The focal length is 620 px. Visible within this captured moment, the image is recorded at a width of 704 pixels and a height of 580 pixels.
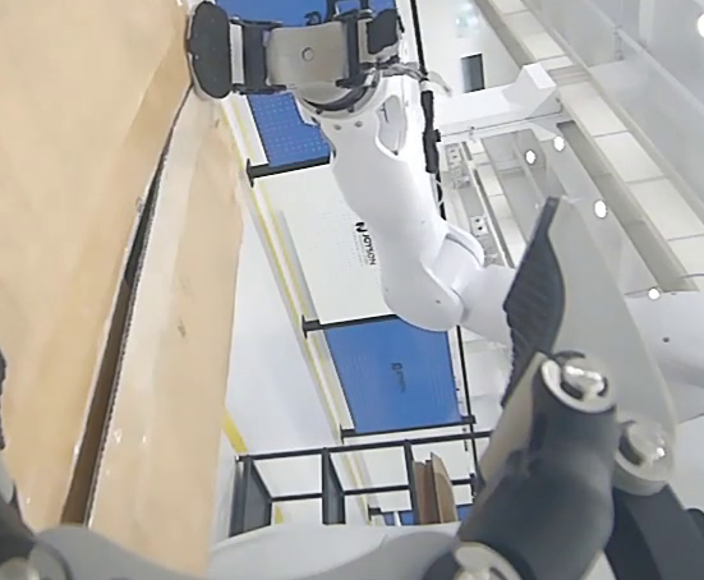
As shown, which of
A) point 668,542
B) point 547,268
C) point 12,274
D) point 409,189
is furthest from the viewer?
point 409,189

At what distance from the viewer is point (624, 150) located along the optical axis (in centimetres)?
595.9

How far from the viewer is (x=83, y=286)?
183 millimetres

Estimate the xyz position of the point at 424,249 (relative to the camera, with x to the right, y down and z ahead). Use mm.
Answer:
(72, -41, 636)

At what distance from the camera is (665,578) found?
3.26 inches

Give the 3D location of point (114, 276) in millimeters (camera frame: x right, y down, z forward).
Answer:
(-83, -4, 207)

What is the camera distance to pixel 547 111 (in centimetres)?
627.2

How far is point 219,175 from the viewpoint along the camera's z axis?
374 millimetres

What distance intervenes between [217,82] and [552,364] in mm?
329

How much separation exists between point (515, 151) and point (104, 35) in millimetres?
6476

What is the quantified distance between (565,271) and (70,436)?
13.3cm

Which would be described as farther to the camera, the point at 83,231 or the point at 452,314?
the point at 452,314

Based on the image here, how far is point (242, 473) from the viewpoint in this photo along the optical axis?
9.396 feet

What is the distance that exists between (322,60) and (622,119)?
252.07 inches

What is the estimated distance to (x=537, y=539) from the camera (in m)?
0.072

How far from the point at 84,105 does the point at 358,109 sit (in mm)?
320

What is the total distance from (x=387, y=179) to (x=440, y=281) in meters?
0.146

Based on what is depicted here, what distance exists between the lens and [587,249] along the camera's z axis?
0.107 meters

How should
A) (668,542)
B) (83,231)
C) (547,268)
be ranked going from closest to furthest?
(668,542)
(547,268)
(83,231)

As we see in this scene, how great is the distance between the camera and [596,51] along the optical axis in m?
6.088

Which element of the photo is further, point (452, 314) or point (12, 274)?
point (452, 314)

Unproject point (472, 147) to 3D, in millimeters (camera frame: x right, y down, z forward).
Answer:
(1222, -1441, 6319)

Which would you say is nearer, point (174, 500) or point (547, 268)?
point (547, 268)
